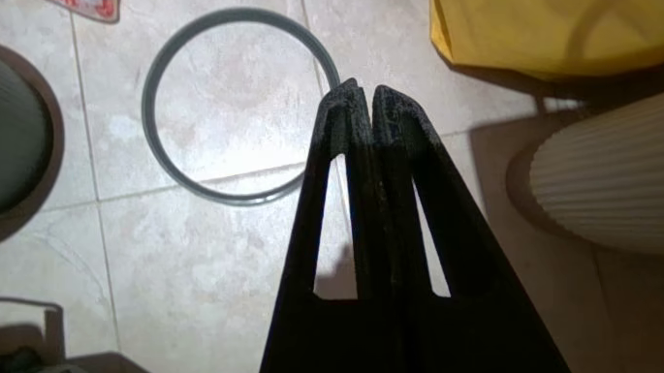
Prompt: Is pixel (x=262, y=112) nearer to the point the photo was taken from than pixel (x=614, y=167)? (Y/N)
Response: N

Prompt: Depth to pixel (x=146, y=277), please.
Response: Around 0.78m

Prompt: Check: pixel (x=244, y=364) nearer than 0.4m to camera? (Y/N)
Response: N

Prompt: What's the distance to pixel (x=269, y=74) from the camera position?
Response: Around 0.81m

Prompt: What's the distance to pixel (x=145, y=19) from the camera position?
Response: Around 0.80m

